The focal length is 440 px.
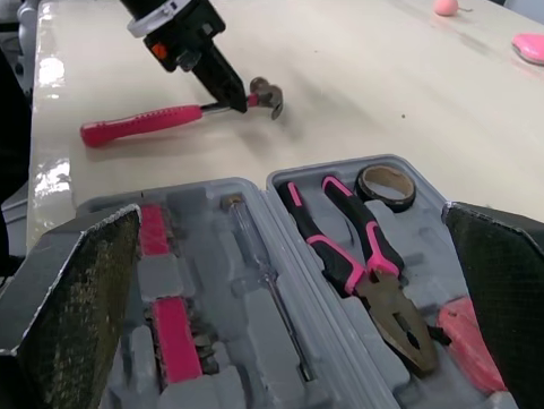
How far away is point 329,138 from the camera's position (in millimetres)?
413

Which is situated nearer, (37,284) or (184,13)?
(37,284)

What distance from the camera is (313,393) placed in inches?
8.18

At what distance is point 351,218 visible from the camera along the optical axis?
30.1 cm

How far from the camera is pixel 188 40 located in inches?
13.22

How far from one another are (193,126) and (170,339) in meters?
0.23

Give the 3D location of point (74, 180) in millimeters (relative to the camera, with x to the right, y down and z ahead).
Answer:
(-153, -18, 332)

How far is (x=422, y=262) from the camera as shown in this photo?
0.934 ft

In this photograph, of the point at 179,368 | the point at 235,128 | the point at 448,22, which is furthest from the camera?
the point at 448,22

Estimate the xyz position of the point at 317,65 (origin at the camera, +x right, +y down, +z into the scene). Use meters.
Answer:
(0.053, -0.169, 0.533)

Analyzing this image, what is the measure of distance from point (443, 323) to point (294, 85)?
0.32 m

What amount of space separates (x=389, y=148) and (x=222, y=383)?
27.7 cm

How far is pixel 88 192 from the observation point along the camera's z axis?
1.068 ft

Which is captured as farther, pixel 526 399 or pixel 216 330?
pixel 216 330

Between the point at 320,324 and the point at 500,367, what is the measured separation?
5.86 inches

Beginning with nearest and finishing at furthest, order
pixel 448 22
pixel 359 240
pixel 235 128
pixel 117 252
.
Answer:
pixel 117 252
pixel 359 240
pixel 235 128
pixel 448 22

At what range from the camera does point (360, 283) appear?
0.26 metres

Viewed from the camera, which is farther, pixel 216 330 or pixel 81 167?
pixel 81 167

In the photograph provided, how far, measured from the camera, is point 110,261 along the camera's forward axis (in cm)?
8.0

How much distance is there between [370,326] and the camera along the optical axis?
9.25 inches

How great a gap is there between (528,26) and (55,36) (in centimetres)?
74.3

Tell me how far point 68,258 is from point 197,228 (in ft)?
0.73

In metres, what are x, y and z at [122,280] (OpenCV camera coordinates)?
(-0.030, 0.015, 0.086)
